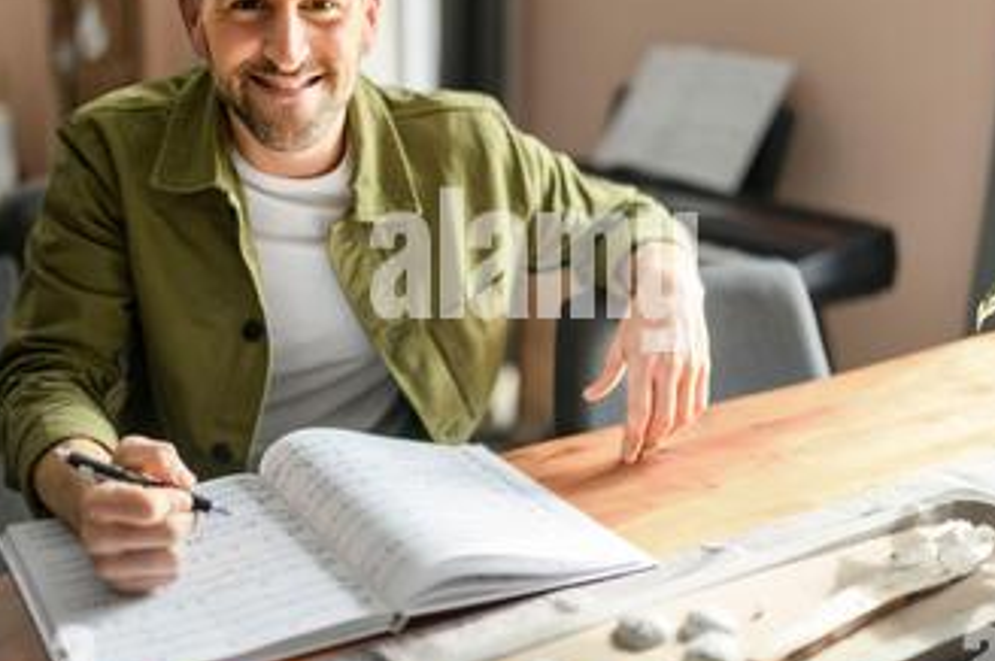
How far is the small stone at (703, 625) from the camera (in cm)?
82.6
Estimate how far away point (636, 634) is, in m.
0.82
